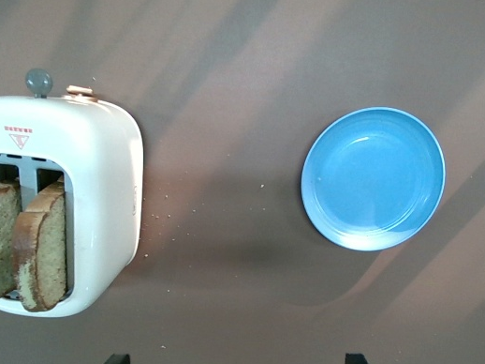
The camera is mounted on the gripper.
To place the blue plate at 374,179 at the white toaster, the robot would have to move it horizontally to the left in the image.
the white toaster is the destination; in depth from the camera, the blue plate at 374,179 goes closer
